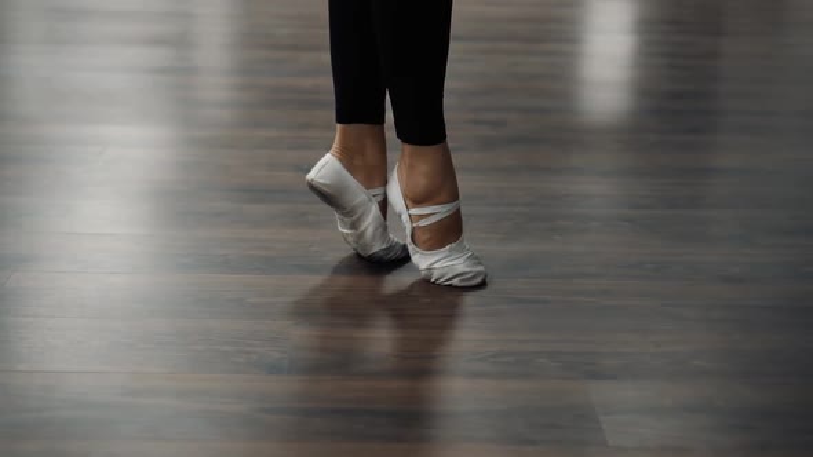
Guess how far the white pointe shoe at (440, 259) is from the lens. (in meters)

2.873 m.

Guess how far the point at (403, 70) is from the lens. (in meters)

2.763 m.

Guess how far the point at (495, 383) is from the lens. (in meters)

2.572 m.

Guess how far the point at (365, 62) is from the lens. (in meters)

2.870 m.

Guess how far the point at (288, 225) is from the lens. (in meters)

3.120 m.

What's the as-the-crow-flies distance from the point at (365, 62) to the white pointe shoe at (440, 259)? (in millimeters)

312 mm.

